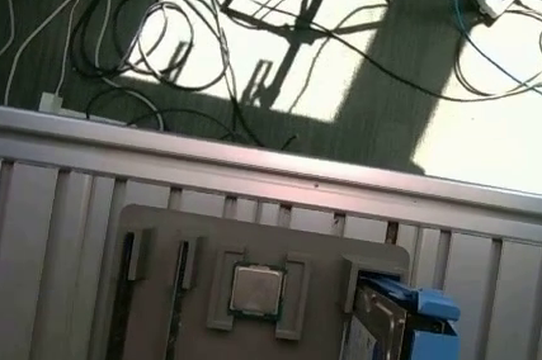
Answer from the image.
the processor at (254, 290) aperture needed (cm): 3.5
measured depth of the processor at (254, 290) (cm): 34.4
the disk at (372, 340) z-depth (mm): 261
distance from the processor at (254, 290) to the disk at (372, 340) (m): 0.111
